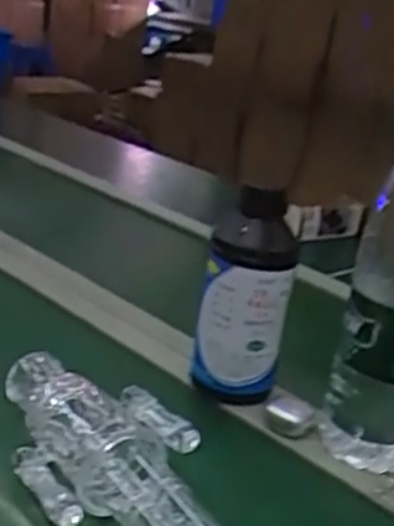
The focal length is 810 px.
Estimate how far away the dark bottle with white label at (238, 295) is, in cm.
80.4
